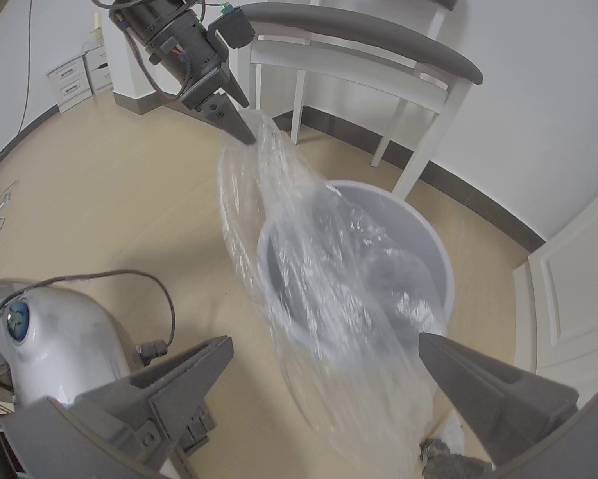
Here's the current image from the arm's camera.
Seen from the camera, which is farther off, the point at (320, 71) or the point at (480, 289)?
The point at (480, 289)
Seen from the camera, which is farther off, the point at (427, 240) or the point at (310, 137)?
The point at (310, 137)
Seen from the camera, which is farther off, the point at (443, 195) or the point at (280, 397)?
The point at (443, 195)
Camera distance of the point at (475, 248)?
Approx. 54.6 cm
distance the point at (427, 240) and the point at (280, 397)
Approx. 34.6 cm
